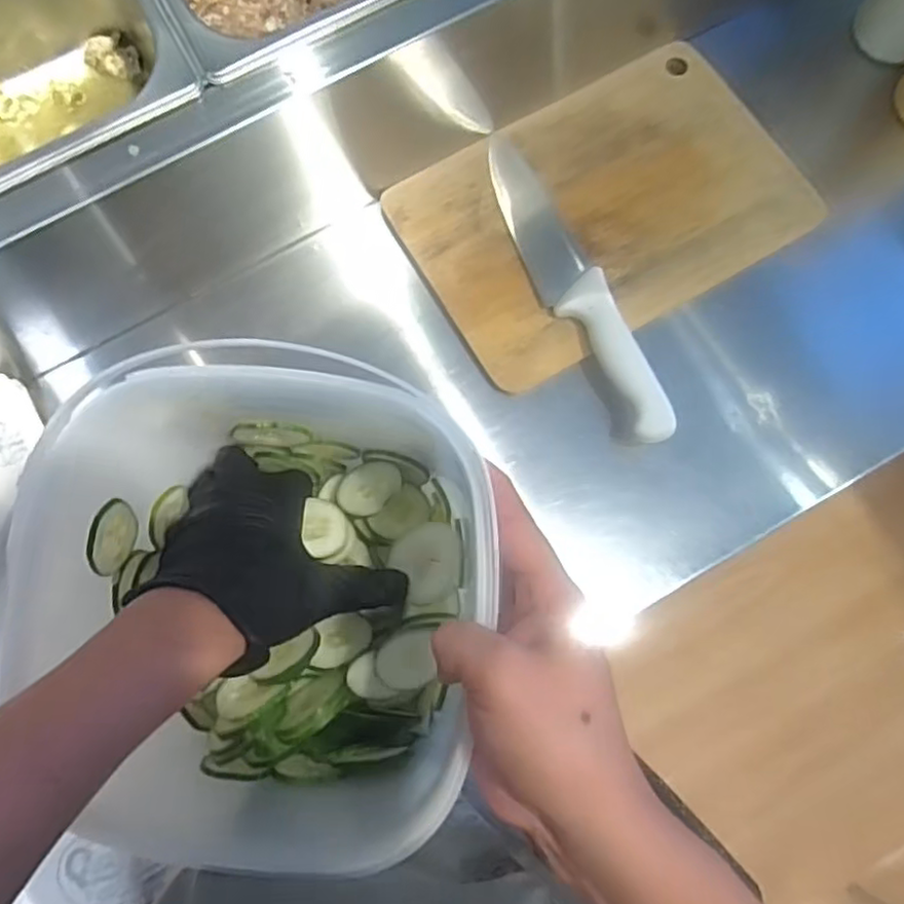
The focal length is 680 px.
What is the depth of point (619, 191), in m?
0.53
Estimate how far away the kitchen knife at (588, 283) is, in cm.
52.1
